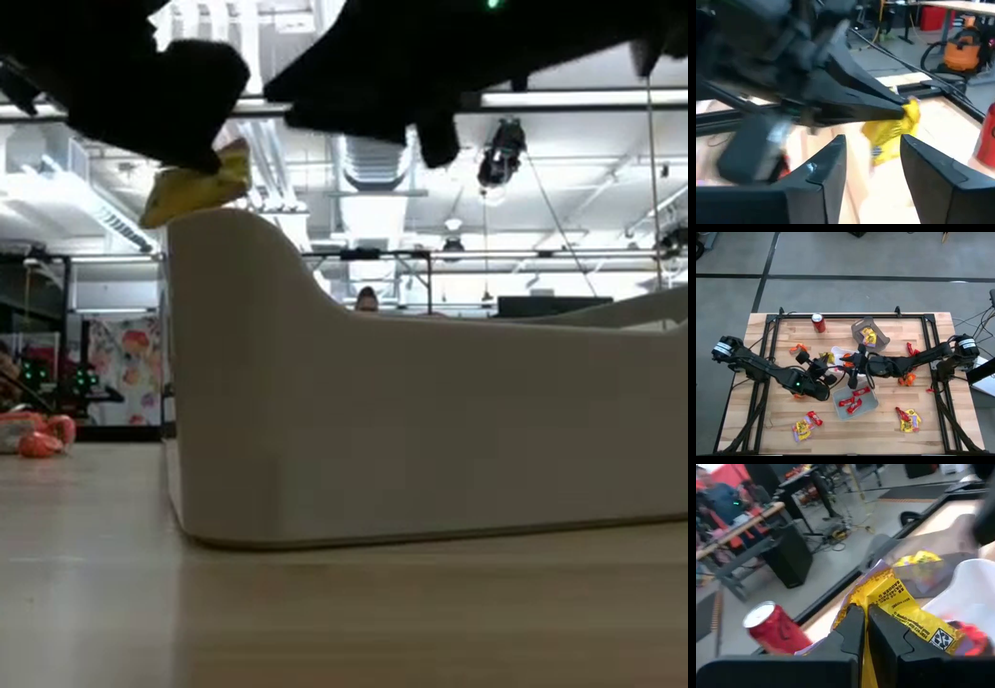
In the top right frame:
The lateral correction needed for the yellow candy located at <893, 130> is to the right.
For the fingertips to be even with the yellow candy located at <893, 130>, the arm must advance 5.2 cm.
